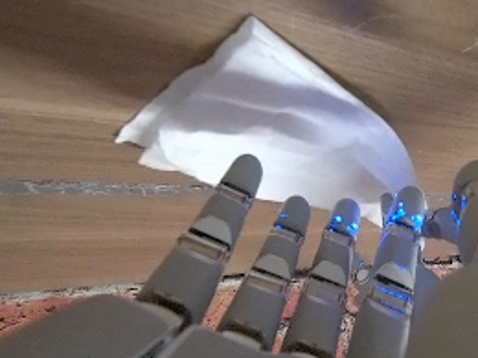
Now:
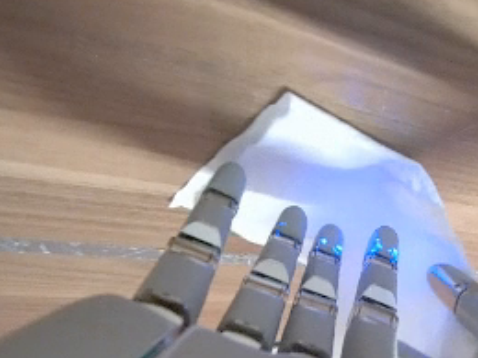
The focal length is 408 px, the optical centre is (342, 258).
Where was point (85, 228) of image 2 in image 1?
out of view
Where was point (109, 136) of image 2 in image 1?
out of view
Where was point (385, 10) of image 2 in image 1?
out of view
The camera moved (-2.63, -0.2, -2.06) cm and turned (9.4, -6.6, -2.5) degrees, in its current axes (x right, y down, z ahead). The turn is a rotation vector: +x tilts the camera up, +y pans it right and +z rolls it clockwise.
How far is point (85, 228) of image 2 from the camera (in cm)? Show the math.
Match in image 1: out of view, so can't triangulate
Estimated depth: about 23.1 cm
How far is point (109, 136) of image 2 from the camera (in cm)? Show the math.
Match in image 1: out of view, so can't triangulate
Estimated depth: about 16.8 cm
